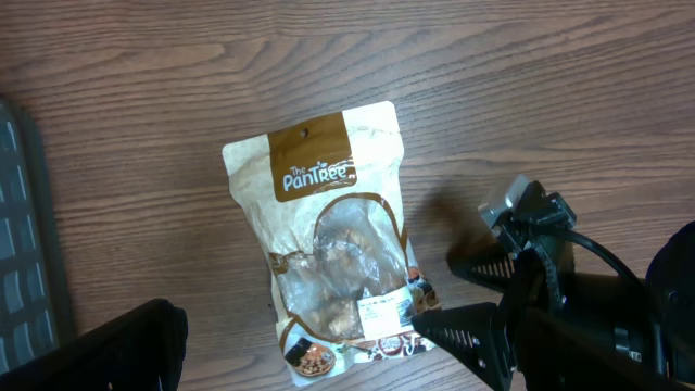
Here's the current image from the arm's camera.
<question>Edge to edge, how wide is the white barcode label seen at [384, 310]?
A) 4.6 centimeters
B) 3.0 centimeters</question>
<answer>A) 4.6 centimeters</answer>
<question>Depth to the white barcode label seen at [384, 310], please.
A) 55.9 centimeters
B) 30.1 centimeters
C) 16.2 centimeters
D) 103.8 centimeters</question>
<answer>B) 30.1 centimeters</answer>
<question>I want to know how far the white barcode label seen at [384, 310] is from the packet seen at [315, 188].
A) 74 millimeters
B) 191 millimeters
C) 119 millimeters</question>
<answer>C) 119 millimeters</answer>
